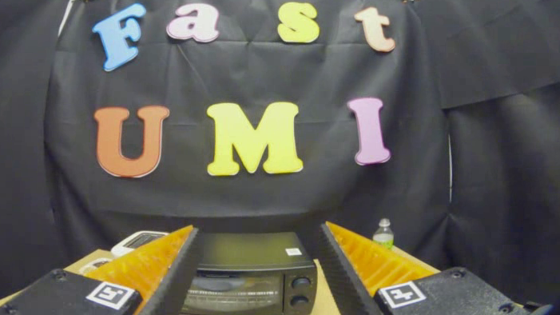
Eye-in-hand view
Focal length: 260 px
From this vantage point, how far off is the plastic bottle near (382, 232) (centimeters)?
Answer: approximately 64.3 centimeters
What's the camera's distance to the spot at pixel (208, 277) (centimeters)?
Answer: approximately 42.4 centimeters
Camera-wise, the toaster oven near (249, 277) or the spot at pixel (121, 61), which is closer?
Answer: the toaster oven near (249, 277)
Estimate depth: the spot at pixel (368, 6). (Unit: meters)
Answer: approximately 1.101 meters
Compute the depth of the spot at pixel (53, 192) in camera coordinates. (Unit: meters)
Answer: approximately 0.742 meters
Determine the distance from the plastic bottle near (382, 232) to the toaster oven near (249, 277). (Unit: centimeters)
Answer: approximately 39.0 centimeters
